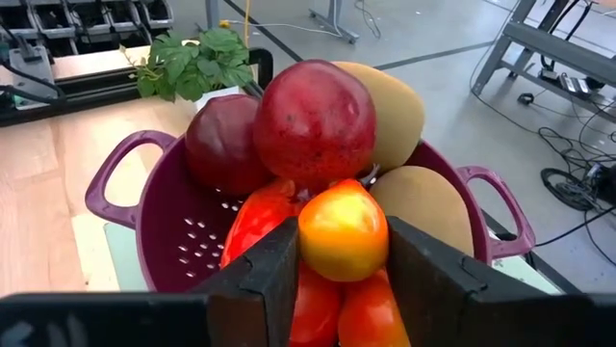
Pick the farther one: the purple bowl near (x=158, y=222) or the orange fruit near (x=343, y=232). the purple bowl
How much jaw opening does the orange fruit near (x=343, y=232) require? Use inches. 1.1 in
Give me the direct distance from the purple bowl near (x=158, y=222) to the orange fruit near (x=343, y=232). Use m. 0.081 m
